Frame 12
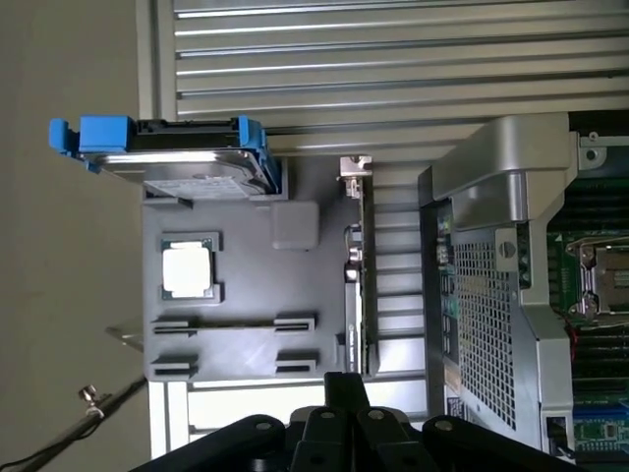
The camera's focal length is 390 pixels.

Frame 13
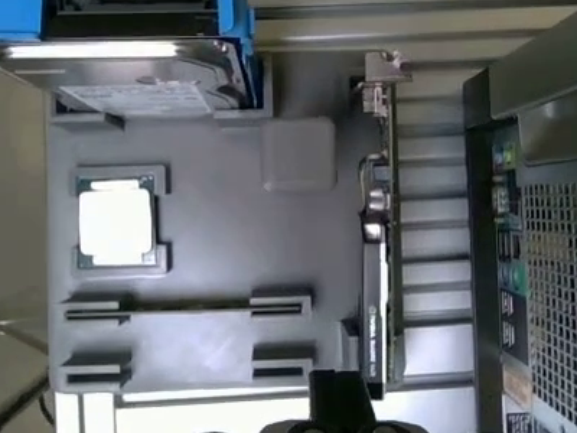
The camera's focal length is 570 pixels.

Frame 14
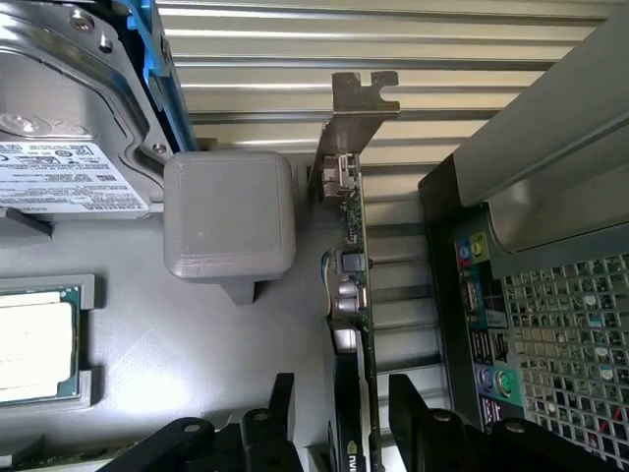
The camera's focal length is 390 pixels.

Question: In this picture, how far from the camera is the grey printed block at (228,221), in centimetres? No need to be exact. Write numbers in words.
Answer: eight centimetres

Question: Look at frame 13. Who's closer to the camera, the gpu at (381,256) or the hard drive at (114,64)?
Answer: the hard drive

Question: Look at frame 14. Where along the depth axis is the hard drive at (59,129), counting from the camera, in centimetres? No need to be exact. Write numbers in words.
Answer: eleven centimetres

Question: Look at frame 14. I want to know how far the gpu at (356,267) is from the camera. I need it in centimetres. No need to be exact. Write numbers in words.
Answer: fifteen centimetres

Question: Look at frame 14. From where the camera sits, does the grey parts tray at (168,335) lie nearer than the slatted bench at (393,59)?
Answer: yes

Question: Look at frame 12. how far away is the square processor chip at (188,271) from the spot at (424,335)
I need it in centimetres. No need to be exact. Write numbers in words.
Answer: twenty-two centimetres

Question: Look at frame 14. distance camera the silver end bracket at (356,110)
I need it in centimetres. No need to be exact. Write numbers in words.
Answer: eleven centimetres

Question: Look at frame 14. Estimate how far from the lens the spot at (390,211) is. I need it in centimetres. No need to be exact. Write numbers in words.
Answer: twenty-five centimetres

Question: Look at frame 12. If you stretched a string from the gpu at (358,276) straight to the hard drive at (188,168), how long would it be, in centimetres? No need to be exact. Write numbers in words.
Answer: fourteen centimetres

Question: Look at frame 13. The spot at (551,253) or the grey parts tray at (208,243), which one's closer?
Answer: the spot at (551,253)

